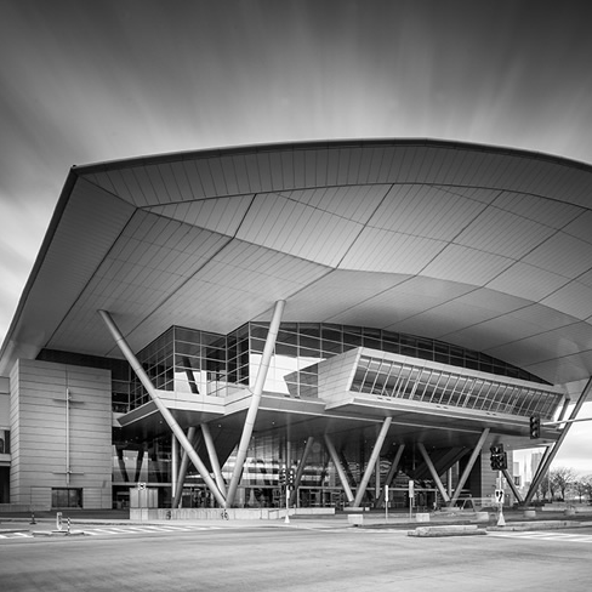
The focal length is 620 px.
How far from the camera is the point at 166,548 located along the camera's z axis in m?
19.5

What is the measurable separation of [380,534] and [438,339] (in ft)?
99.8

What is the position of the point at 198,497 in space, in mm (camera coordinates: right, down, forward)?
(-9610, 20095, 61838)

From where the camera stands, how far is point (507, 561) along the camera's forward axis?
14.4 meters

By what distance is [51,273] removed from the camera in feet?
135

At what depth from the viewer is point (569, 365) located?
57.8 meters

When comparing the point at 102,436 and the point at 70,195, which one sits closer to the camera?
the point at 70,195

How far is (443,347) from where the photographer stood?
55.4 metres

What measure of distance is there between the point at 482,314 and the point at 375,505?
23.2 m

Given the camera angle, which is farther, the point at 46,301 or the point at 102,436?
the point at 102,436

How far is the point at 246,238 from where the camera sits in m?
35.8

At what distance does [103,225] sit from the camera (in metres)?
34.6

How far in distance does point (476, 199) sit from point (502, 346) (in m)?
25.2

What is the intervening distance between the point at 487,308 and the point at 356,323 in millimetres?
10607

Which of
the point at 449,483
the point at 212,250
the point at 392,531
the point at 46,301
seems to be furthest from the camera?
the point at 449,483

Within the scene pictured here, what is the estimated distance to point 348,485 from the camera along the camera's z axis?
55129mm

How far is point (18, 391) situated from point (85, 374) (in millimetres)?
5708

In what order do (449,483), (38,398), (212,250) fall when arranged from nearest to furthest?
1. (212,250)
2. (38,398)
3. (449,483)

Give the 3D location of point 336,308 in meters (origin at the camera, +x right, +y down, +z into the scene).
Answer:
(3.13, 1.00, 46.97)

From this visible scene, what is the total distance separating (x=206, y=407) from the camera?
47.1m

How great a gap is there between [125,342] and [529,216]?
103 ft

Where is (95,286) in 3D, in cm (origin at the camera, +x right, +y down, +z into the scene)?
(-1312, -48, 4319)

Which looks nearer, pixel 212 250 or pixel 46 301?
pixel 212 250
